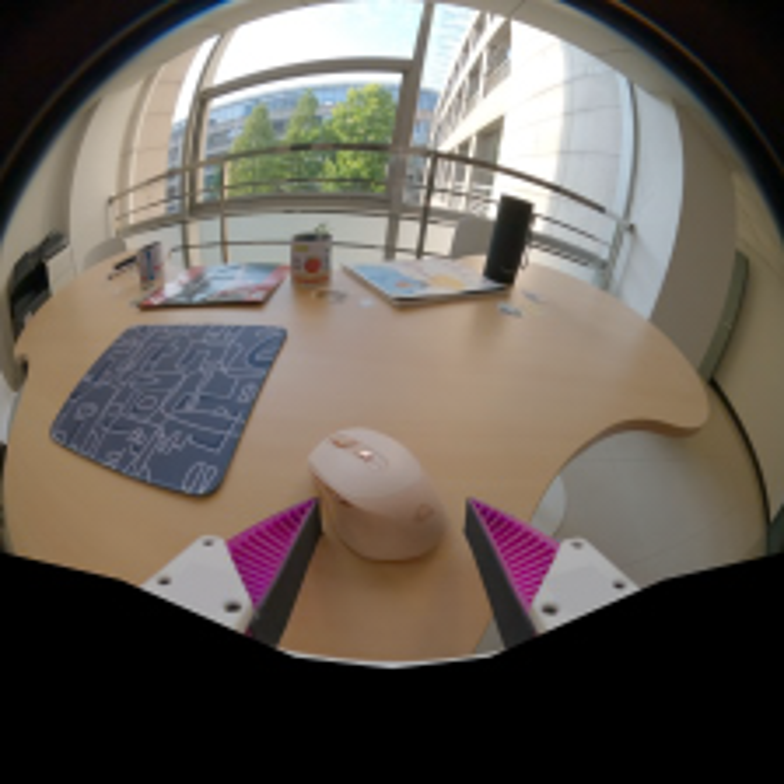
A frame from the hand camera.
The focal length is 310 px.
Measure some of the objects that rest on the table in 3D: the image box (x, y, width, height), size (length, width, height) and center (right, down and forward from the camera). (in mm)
- beige computer mouse: [308, 427, 140, 133]; [97, 65, 39]; [-13, 69, 196] mm

